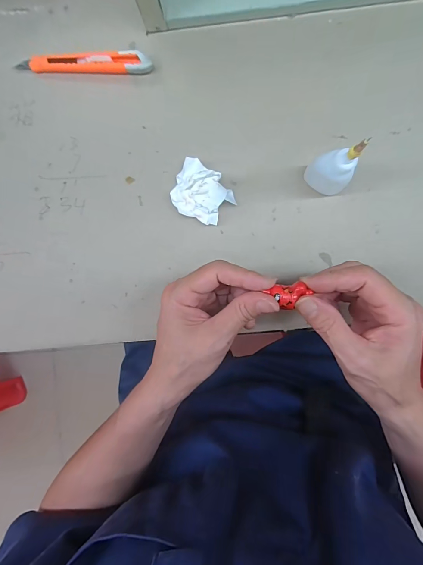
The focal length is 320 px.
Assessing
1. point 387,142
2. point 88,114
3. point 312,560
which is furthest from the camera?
point 88,114

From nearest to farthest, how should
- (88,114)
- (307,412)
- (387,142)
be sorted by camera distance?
(387,142)
(88,114)
(307,412)

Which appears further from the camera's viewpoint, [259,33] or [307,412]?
[307,412]

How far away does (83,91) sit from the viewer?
1.024 ft

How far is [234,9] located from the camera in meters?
0.29

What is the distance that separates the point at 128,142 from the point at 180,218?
0.09 metres

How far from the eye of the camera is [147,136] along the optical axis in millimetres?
308

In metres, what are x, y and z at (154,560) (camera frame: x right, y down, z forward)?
(-0.033, 0.159, 0.181)

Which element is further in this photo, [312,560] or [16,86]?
[16,86]

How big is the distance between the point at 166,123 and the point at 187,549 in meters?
0.34

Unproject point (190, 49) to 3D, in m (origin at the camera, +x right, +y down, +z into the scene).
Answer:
(-0.020, -0.225, 0.306)

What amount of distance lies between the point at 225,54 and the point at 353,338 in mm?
286

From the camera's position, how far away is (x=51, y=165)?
316mm

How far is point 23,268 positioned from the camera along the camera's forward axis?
31.6 cm

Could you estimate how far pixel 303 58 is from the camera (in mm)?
294

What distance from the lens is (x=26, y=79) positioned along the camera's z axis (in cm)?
31.7

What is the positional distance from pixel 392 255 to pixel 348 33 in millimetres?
205

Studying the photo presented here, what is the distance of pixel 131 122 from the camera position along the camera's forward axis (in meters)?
0.31

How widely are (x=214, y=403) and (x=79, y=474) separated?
151mm

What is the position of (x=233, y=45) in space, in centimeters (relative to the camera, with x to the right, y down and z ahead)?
(2.1, -22.7, 30.3)

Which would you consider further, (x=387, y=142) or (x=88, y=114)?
(x=88, y=114)

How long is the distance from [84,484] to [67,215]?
0.25 meters

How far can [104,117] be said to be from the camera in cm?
31.1
